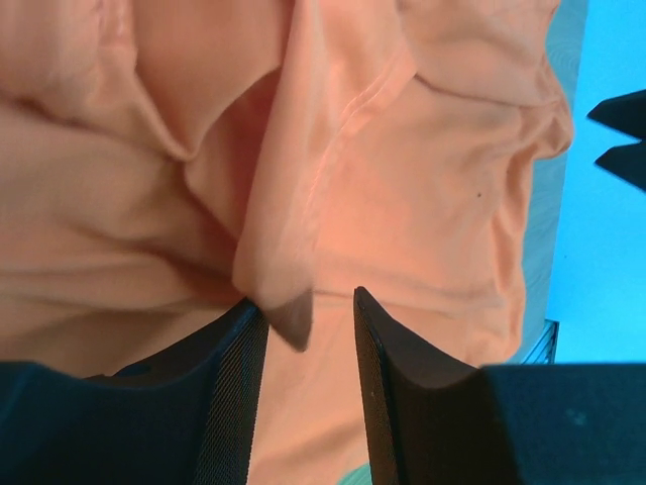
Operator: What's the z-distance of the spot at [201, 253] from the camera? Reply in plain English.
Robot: The spot at [201, 253] sits 5.6 in from the camera.
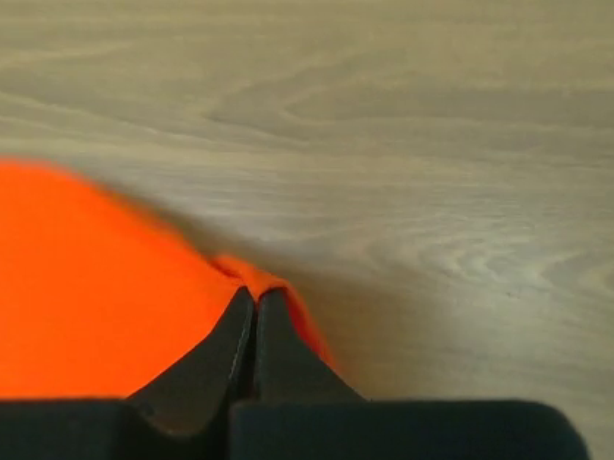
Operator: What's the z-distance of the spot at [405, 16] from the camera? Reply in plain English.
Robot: The spot at [405, 16] sits 10.4 in from the camera.
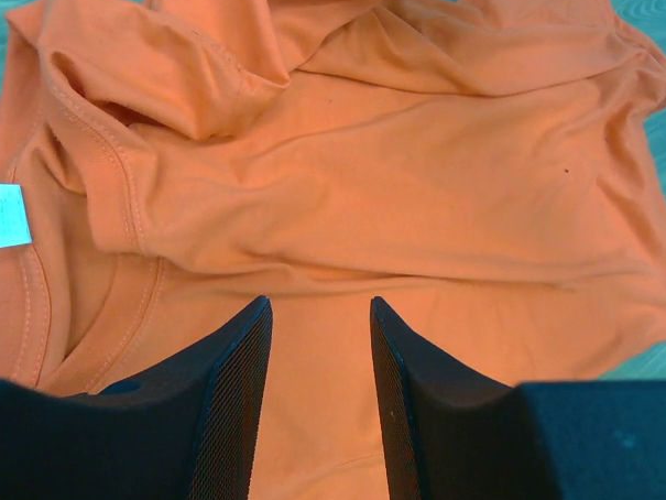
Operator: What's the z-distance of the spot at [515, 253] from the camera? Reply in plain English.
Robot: The spot at [515, 253] sits 13.5 in from the camera.
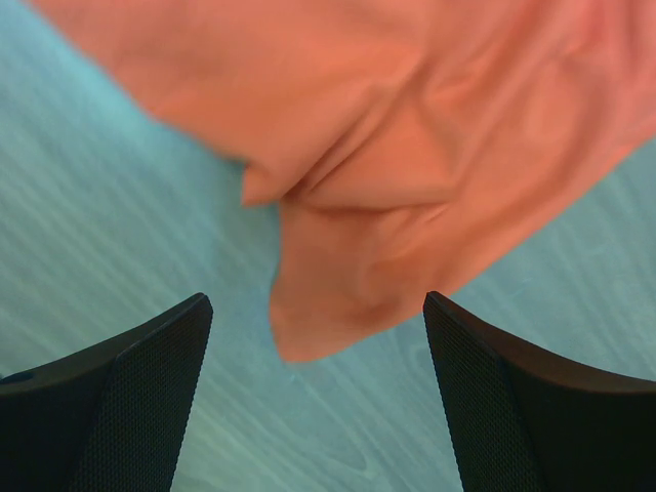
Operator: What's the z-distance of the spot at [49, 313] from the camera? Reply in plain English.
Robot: The spot at [49, 313] sits 8.1 in from the camera.
